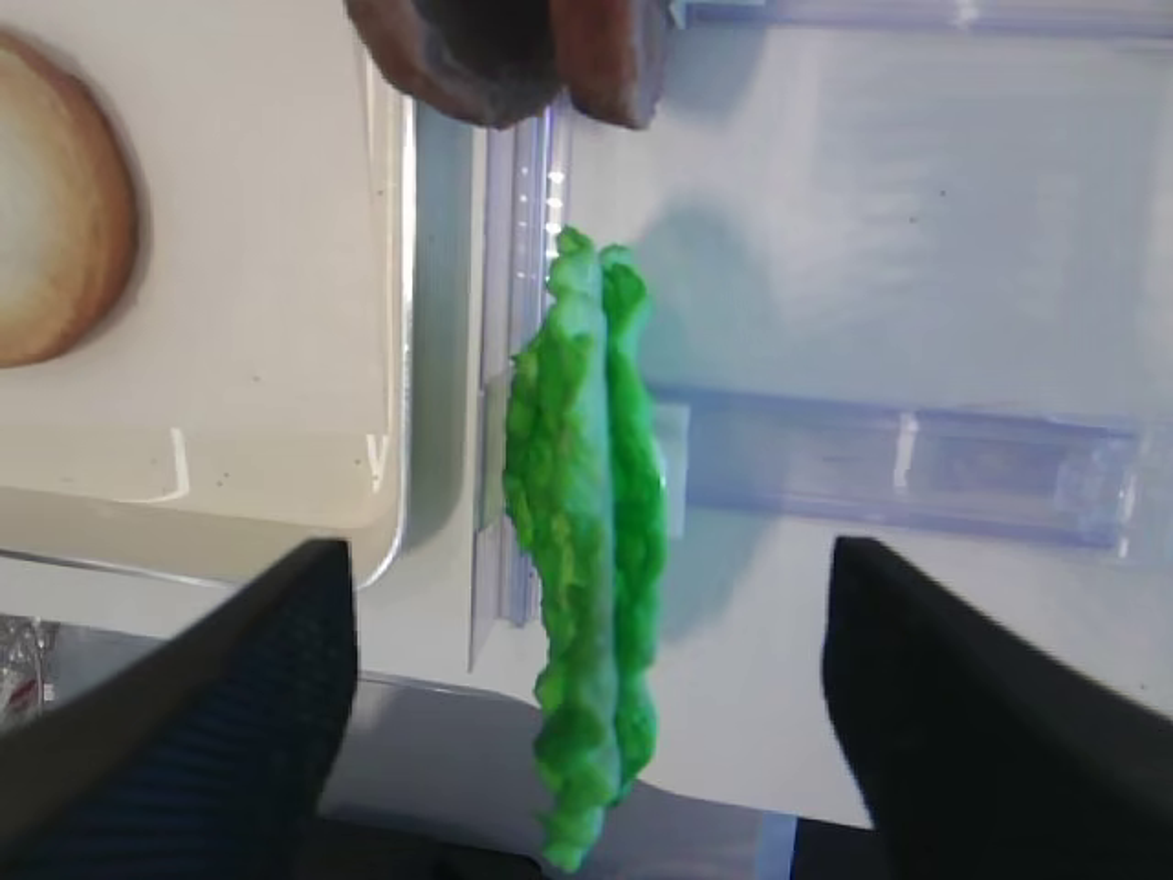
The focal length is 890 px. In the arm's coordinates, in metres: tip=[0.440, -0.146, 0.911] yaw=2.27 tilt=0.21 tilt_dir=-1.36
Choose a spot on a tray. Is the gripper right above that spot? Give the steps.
Tray: at (206, 466)
Spot straight below the gripper: (610, 538)
Gap right in the picture ~ -0.138 m
Gap up in the picture ~ -0.035 m, ignoring height (the point only appears above the landing spot because of the viewpoint)
Picture right, in the arm's axes = (cos(yaw), sin(yaw)) = (cos(2.27), sin(2.27)) = (-0.644, 0.765)
Picture up, in the arm's axes = (-sin(yaw), cos(yaw)) = (-0.765, -0.644)
Move = gap right * picture right + gap up * picture up = -0.138 * (-0.644, 0.765) + (-0.035) * (-0.765, -0.644) = (0.116, -0.083) m
Goal = tip + move = (0.440, -0.146) + (0.116, -0.083) = (0.556, -0.229) m
Distance to move = sqrt(0.116**2 + (-0.083)**2) = 0.143 m
Lined up (within 0.02 m)? 0.143 >= 0.02, so no
